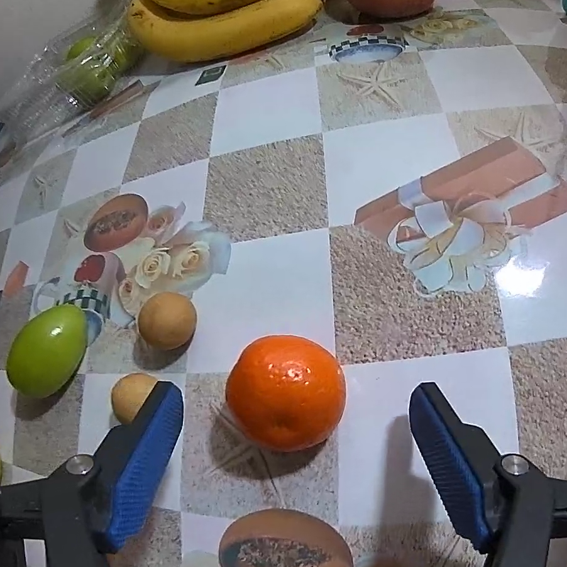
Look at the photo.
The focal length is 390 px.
The green apple seen at (48,347) or the tangerine seen at (286,390): which one is nearer the camera? The tangerine.
Am I right that the tangerine seen at (286,390) is wider than 8.2 centimetres? (Y/N) N.
Estimate how far the tangerine seen at (286,390) lies from the green apple seen at (48,347) in the physical scene. In cm, please. Approximately 12.8 centimetres.
